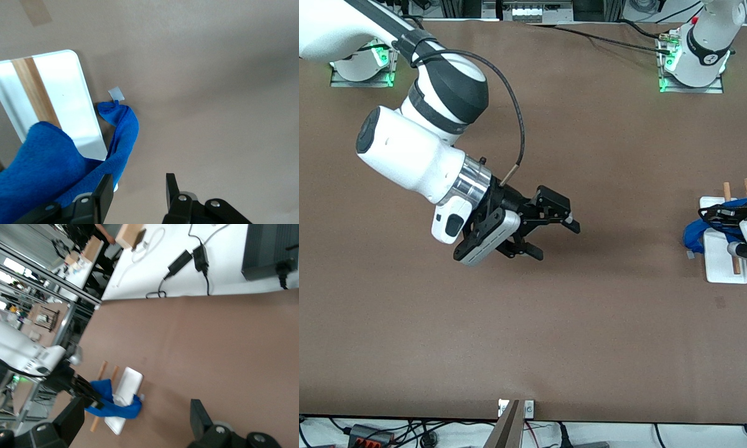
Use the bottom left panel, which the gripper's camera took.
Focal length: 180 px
Prompt: Along the viewing direction, how far away is the towel at (117, 411)?
Response: 586 millimetres.

Prompt: The rack at (128, 385) farther than the spot at pixel (102, 415) by?
Response: 143 millimetres.

Prompt: i need the depth for the spot at pixel (143, 406)
Response: 638 millimetres.

Prompt: Can you estimate how far the spot at pixel (143, 406) is from the rack at (128, 385)?
Response: 119 millimetres.

